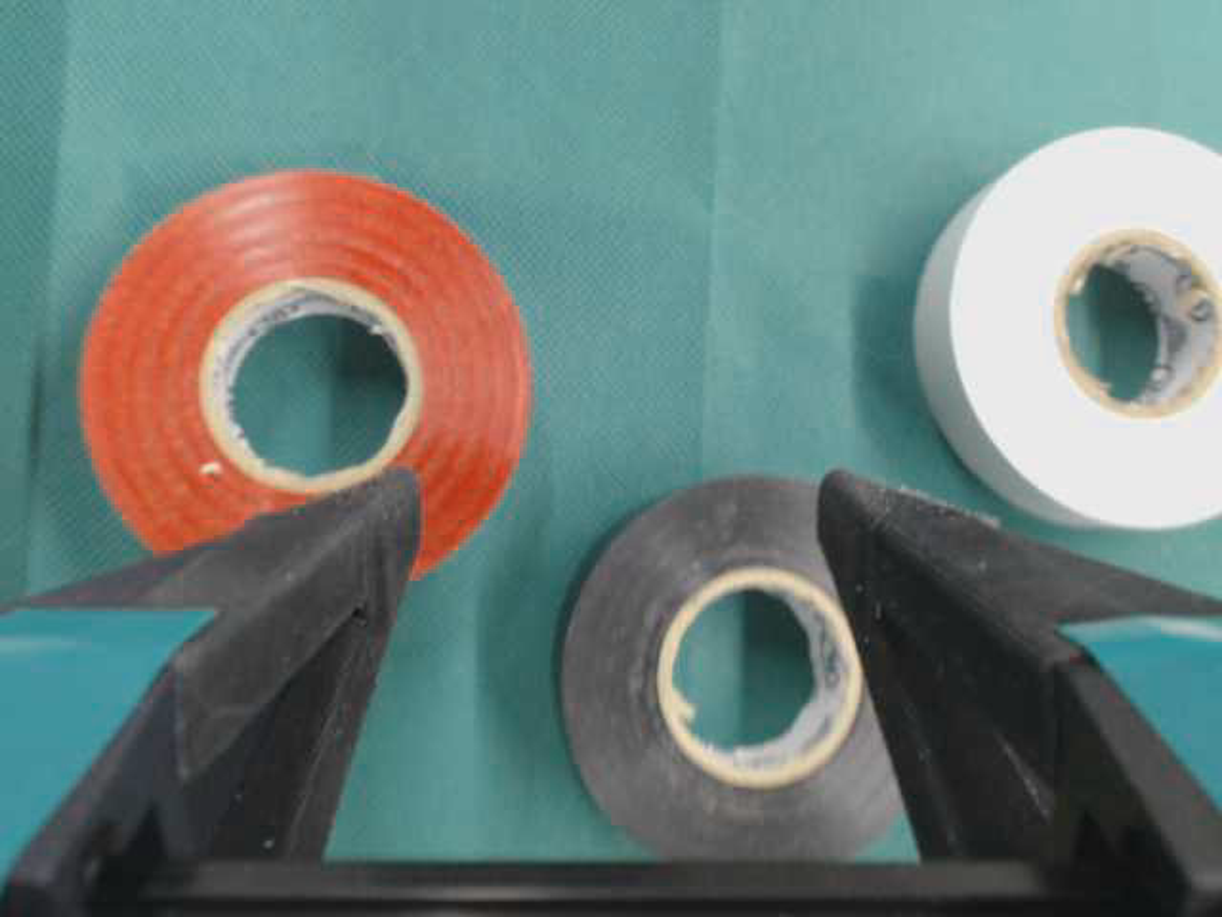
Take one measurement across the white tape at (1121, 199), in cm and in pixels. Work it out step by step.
True span: about 7.3 cm
Edge pixels: (1068, 138), (1068, 522)
Apparent span = 522 - 138 = 384 px
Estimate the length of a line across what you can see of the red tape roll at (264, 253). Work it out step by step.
True span: about 7.3 cm
Edge pixels: (85, 345), (528, 390)
Apparent span = sqrt((528 - 85)^2 + (390 - 345)^2) = 445 px
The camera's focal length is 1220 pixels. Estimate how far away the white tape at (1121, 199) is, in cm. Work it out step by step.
Depth = focal length * true span / apparent span = 1220 * 7.3 / 384 = 23.2 cm
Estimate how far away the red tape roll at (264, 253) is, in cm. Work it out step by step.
Depth = focal length * true span / apparent span = 1220 * 7.3 / 445 = 20.0 cm
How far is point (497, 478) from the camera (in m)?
0.207
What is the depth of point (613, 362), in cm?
23.3
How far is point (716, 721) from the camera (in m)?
0.229
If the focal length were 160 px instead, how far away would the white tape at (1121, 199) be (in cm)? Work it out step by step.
Depth = focal length * true span / apparent span = 160 * 7.3 / 384 = 3.0 cm
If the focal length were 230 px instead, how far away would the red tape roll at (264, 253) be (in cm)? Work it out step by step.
Depth = focal length * true span / apparent span = 230 * 7.3 / 445 = 3.8 cm
